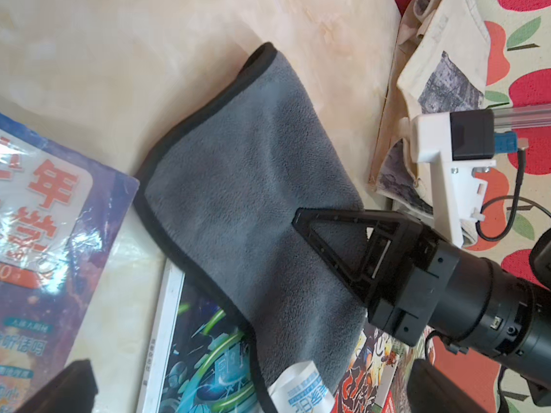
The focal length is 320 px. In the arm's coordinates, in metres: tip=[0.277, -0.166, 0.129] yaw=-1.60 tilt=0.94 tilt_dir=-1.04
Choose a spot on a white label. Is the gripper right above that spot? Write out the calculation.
White label: pixel (299, 399)
Spot straight below the gripper: (87, 290)
Gap right in the image ≈ 0.124 m
Gap up in the image ≈ -0.093 m
Image right, in the arm's axes = (cos(yaw), sin(yaw)) = (cos(-1.60), sin(-1.60)) = (-0.029, -1.000)
Image up, in the arm's axes = (-sin(yaw), cos(yaw)) = (1.000, -0.029)
Move = gap right × image right + gap up × image up = 0.124 × (-0.029, -1.000) + (-0.093) × (1.000, -0.029) = (-0.097, -0.121) m
Target = tip + move = (0.277, -0.166) + (-0.097, -0.121) = (0.180, -0.287) m
Length of the move = √((-0.097)² + (-0.121)²) = 0.155 m
Lined up (within 0.02 m)? 0.155 ≥ 0.02, so no
